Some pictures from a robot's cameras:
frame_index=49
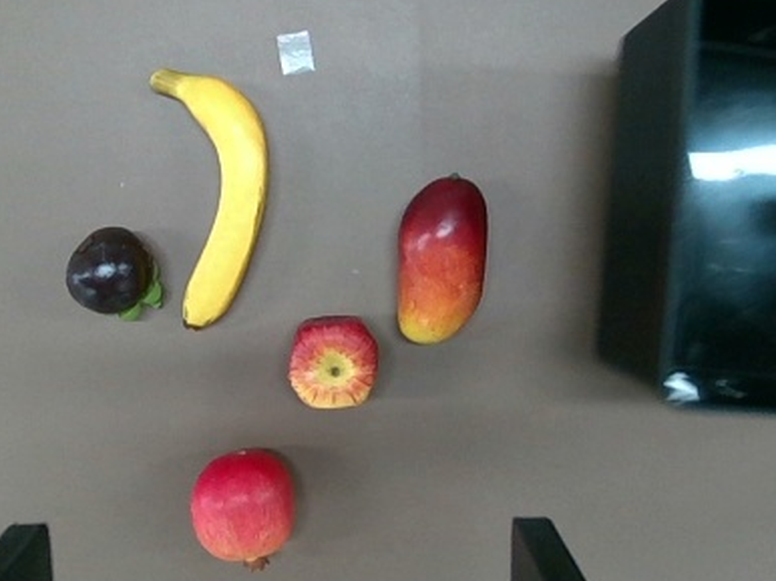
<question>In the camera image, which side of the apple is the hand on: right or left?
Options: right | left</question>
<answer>left</answer>
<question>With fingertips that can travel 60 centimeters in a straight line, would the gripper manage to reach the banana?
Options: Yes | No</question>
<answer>Yes</answer>
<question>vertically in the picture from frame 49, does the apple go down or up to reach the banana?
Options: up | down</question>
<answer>up</answer>
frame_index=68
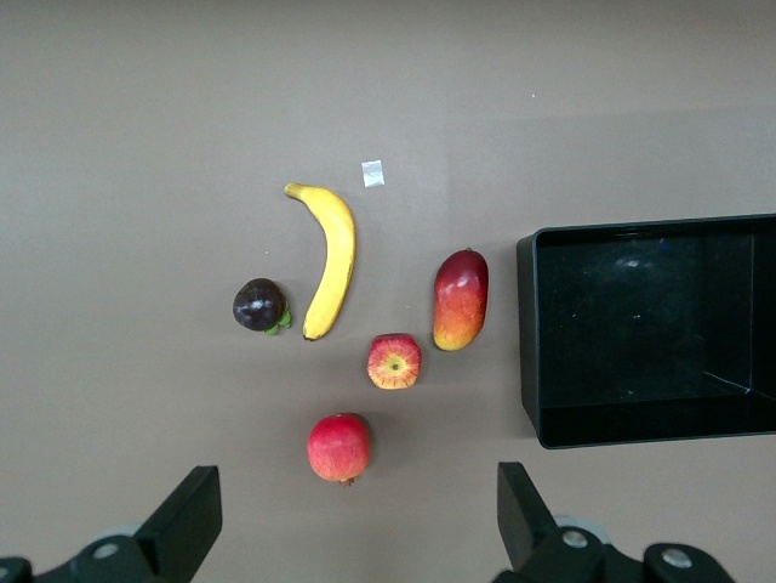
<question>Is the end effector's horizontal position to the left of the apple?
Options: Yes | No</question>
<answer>Yes</answer>
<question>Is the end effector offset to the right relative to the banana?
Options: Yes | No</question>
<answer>Yes</answer>
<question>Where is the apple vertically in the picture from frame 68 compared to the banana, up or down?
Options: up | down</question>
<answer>down</answer>
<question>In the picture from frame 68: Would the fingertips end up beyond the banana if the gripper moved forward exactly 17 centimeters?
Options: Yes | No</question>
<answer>No</answer>
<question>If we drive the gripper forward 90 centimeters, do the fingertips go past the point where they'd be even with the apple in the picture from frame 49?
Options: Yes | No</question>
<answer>Yes</answer>
